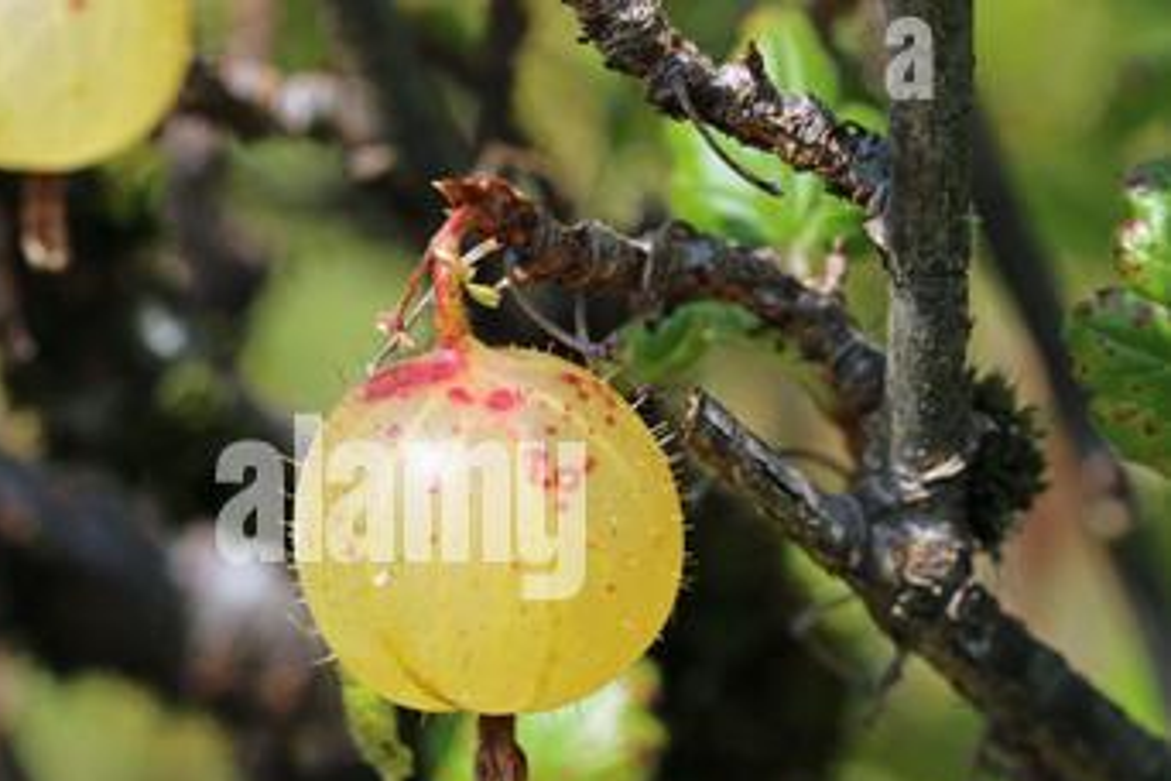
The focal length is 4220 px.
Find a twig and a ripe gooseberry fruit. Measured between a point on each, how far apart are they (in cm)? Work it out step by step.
Twig: at (679, 282), depth ~ 15.3 cm
Ripe gooseberry fruit: at (494, 560), depth ~ 13.9 cm
Difference in the image plane ~ 1.2 cm
Depth difference = 15.3 - 13.9 = 1.4 cm
Straight-line distance = sqrt(difference in the image plane**2 + depth difference**2) = sqrt(1.2**2 + 1.4**2) = 1.8 cm
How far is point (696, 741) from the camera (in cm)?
21.7
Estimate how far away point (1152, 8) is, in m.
0.240
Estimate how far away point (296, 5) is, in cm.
24.6
